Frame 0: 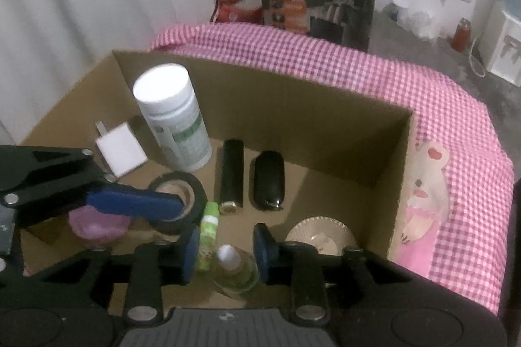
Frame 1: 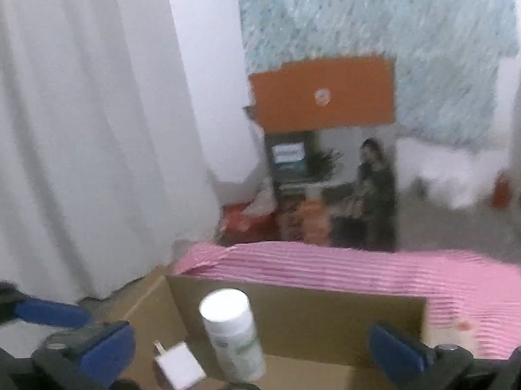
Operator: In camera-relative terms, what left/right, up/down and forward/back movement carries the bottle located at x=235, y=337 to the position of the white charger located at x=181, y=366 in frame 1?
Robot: Left 61 millimetres, down 44 millimetres and forward 31 millimetres.
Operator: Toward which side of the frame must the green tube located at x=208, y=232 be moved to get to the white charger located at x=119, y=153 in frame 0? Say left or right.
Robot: Left.
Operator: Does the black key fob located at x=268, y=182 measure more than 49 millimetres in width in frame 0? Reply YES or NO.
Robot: NO.
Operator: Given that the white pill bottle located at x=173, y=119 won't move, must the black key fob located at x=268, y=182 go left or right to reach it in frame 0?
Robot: Left.
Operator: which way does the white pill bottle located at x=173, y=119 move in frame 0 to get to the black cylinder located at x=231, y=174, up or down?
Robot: Down.
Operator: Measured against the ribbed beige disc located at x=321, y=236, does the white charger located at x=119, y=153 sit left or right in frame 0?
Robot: Left.
